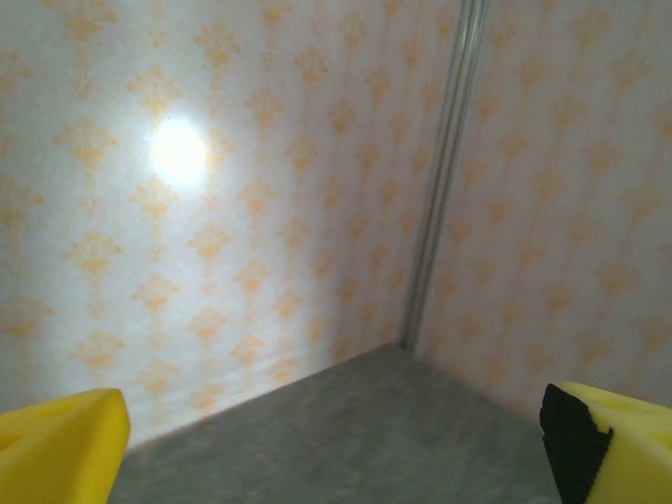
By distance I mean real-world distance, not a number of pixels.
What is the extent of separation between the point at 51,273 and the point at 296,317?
37.5 centimetres

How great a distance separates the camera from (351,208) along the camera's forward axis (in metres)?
0.723

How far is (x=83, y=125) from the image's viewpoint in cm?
42.0

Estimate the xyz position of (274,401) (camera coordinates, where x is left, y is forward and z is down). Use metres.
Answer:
(0.094, 0.691, 0.249)

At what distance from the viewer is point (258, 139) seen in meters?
0.561

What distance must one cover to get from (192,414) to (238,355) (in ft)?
0.354

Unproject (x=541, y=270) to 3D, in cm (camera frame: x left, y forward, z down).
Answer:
(-37.5, 73.3, 3.1)

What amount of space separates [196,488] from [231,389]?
0.164 m

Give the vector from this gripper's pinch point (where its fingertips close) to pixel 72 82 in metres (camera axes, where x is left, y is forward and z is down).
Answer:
(0.254, 0.308, -0.202)

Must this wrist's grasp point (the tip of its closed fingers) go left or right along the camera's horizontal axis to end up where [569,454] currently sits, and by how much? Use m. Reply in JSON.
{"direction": "right", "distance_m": 0.048}

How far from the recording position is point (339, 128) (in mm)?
648

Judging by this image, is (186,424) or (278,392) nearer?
(186,424)

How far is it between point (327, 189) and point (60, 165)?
37.1cm

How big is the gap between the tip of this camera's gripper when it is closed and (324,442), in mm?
582

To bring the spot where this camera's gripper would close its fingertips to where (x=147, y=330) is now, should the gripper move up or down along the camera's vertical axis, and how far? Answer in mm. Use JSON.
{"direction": "down", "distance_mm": 66}

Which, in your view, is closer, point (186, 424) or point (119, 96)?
point (119, 96)

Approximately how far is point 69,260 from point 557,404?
0.496 m

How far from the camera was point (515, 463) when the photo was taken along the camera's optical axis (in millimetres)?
626

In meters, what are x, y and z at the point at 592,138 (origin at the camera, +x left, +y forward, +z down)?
(-0.415, 0.648, -0.182)

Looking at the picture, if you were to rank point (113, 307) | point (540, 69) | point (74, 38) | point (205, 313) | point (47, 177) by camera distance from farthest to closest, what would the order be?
point (540, 69) → point (205, 313) → point (113, 307) → point (47, 177) → point (74, 38)

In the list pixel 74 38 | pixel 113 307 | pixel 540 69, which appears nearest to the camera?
pixel 74 38

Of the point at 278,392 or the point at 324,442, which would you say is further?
the point at 278,392

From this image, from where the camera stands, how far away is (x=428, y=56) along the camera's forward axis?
726 millimetres

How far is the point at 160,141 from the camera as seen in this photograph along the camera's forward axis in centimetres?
47.6

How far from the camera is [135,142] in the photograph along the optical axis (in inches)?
18.09

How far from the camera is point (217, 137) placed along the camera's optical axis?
520mm

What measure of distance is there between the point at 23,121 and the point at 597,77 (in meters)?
0.760
